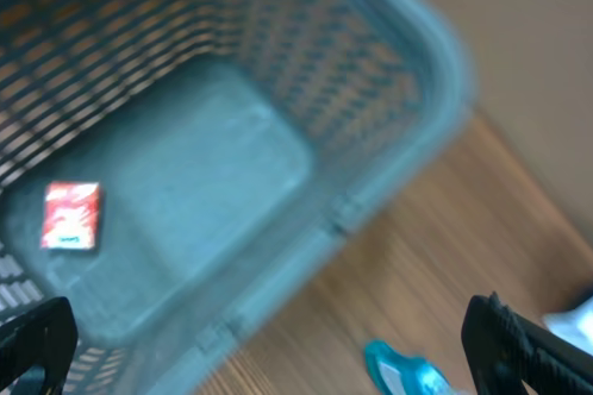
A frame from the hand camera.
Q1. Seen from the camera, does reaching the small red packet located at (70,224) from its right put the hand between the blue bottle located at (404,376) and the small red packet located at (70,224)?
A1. yes

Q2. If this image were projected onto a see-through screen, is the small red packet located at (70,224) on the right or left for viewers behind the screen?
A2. right

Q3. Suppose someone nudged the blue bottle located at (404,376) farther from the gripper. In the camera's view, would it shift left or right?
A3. right

